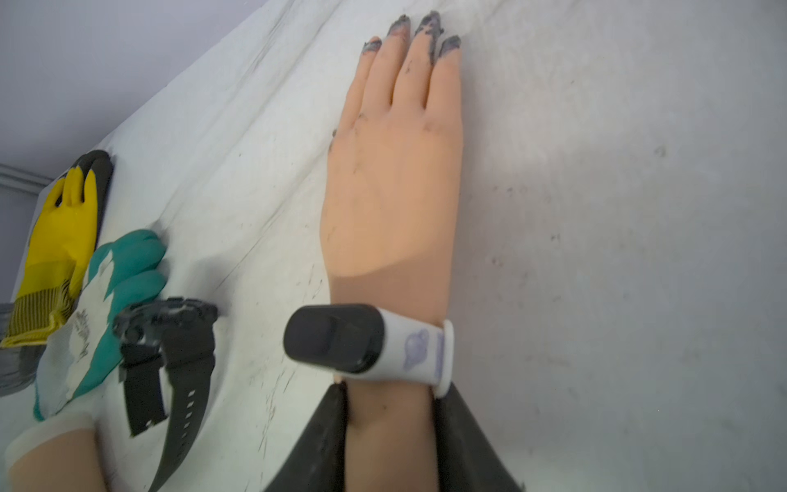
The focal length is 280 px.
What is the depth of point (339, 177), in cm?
12.1
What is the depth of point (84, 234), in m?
0.340
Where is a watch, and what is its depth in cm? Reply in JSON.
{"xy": [356, 340], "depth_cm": 7.1}
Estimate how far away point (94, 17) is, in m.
0.300
